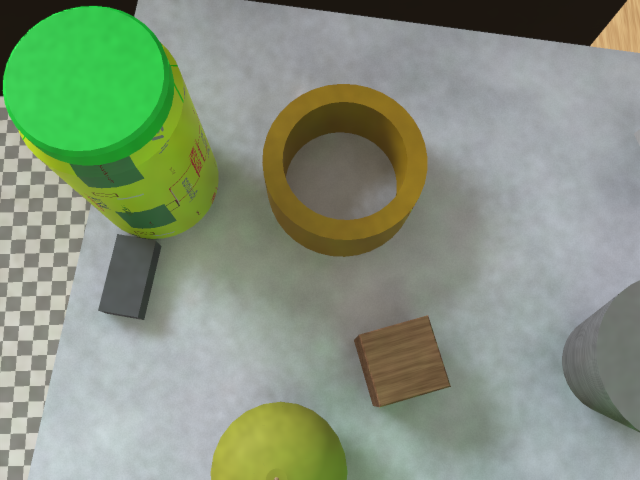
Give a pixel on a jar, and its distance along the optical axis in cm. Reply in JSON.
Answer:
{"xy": [112, 119], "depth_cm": 28.3}

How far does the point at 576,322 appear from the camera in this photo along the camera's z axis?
1.366 feet

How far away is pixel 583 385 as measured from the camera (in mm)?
368

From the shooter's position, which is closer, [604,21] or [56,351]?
[56,351]

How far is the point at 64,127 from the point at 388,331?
20.4 cm

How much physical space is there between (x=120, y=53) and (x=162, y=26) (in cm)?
18.4

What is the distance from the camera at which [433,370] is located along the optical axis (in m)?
0.366

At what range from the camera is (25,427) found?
0.396 meters

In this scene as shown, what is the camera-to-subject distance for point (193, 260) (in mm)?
421

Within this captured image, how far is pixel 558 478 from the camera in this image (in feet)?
1.292

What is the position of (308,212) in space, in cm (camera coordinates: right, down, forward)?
(-0.7, -1.6, 38.0)

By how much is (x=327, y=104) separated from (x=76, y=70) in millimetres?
158

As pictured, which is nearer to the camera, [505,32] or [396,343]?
[396,343]

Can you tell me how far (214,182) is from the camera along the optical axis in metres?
0.413

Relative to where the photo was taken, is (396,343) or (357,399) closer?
(396,343)

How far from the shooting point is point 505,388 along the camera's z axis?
0.406 metres

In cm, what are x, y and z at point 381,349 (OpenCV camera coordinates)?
(3.5, 6.3, 36.8)

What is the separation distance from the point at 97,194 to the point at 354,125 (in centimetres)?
18.0
